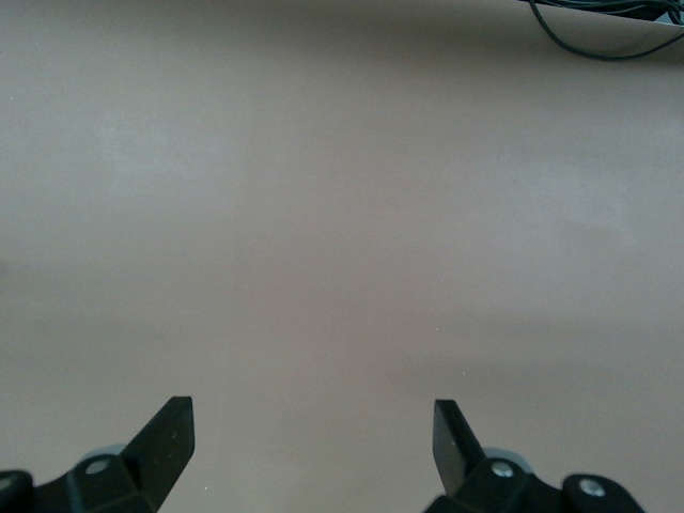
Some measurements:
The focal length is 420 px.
Looking through the camera, the spot at (397, 237) is about 59.2 centimetres away.
Of the spot at (441, 60) and the spot at (627, 497), the camera is farther from the spot at (441, 60).
The camera sees the spot at (339, 485) at a depth of 62.4 centimetres.
